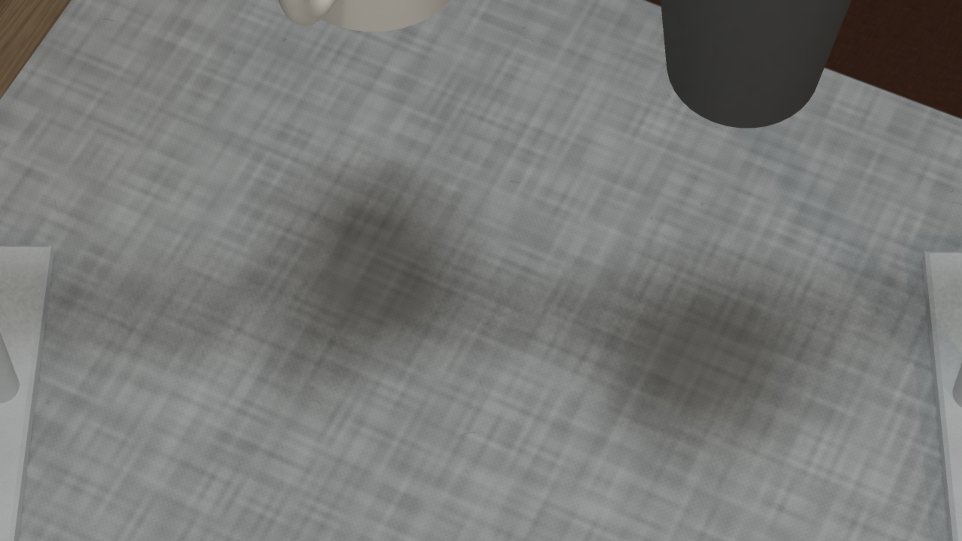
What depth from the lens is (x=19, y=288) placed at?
1.138m

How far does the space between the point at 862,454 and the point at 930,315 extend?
0.079 m

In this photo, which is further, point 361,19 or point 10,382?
point 10,382

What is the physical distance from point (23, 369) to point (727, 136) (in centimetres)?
37.1

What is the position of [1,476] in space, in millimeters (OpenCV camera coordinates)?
(-222, 96, 1085)

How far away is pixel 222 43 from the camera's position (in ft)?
4.026

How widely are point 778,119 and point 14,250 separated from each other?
1.511ft

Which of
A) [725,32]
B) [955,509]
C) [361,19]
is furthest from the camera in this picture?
[955,509]

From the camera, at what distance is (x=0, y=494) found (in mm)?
1081

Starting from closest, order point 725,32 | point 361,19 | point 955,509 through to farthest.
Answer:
point 725,32
point 361,19
point 955,509

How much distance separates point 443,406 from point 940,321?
242 millimetres

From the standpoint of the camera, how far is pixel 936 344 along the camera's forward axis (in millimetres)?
1118

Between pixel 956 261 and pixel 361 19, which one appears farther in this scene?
pixel 956 261

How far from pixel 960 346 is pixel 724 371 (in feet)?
0.369

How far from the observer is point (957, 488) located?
1.077m

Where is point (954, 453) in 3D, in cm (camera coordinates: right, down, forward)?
(22.0, 8.5, 108.7)

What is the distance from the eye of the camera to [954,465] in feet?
3.555

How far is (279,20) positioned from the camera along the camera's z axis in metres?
1.234

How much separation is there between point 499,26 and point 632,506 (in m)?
0.285

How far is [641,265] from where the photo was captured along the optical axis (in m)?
1.155

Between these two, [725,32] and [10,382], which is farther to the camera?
[10,382]

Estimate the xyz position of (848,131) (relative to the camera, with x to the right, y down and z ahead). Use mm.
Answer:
(187, -71, 1194)

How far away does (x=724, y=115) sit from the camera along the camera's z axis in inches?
32.74
